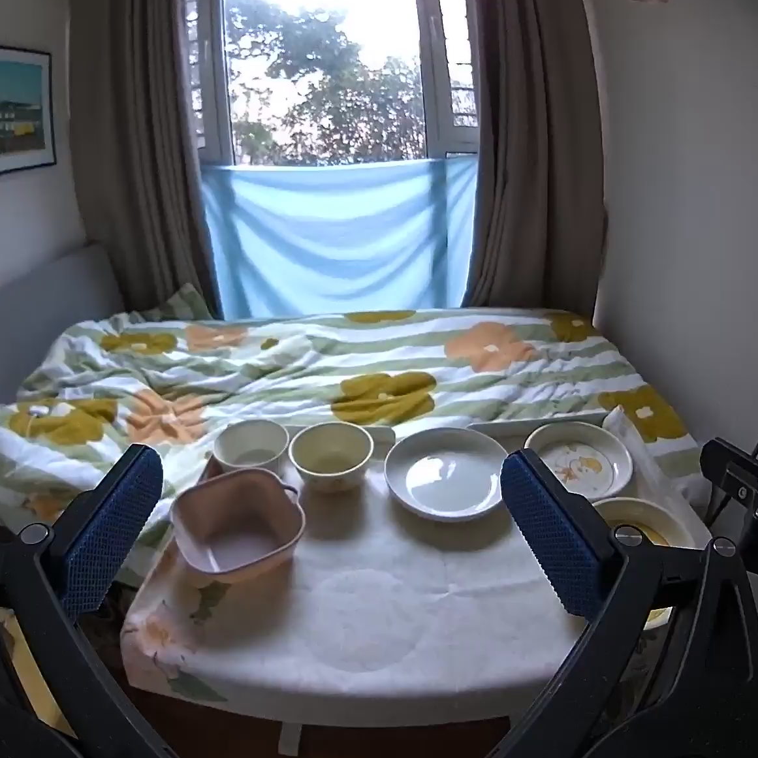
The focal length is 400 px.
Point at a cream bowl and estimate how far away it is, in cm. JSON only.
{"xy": [331, 456], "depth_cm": 56.9}
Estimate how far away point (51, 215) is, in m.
1.275
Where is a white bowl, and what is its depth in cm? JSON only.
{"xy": [251, 446], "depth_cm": 59.7}
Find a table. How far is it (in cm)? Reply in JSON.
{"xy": [386, 615], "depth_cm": 34.3}
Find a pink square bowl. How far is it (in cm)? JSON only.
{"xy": [237, 536], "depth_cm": 46.1}
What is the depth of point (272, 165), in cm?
161.1
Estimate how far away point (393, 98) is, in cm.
146.8
